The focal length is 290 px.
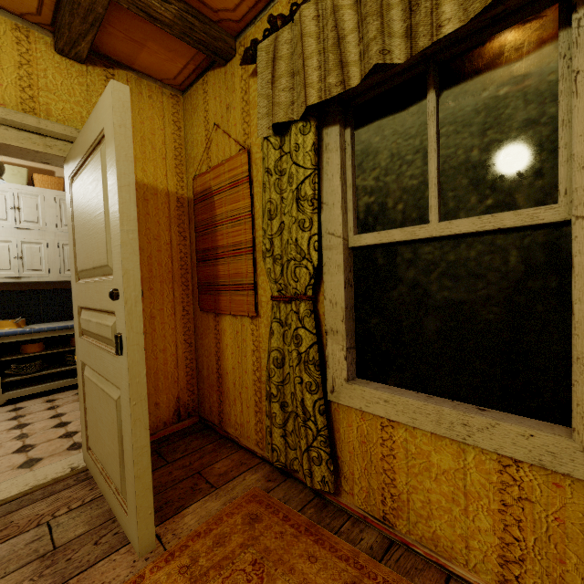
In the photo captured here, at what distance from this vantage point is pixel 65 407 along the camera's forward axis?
309 cm

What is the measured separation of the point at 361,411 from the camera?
1470 millimetres

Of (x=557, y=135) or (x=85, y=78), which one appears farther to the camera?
(x=85, y=78)

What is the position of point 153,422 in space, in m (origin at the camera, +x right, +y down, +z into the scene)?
(-1.12, 1.06, 2.37)

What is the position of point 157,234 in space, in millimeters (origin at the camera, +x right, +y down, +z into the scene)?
(-1101, -474, 2389)

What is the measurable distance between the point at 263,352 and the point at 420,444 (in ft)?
3.49

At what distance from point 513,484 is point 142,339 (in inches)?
61.8

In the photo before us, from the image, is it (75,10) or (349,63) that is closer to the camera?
(349,63)

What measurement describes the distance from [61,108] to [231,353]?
6.64 feet

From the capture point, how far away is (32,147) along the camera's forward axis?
1.81 meters

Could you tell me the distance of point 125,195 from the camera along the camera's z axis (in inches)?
49.9

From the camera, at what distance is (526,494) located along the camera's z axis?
1.02m

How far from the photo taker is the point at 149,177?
2344 mm

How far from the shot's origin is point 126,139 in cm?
127

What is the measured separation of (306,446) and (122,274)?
1251 millimetres

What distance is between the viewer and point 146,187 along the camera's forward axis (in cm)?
233

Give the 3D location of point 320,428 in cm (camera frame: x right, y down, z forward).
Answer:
(15, 72, 153)

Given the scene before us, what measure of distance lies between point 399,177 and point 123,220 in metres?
1.26

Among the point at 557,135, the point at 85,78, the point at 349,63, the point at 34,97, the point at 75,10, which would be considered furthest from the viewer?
the point at 85,78

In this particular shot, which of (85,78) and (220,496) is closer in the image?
(220,496)

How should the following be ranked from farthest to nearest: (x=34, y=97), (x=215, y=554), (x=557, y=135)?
1. (x=34, y=97)
2. (x=215, y=554)
3. (x=557, y=135)

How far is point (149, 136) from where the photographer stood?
2.34m

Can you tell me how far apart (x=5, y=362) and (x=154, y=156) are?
10.8 ft
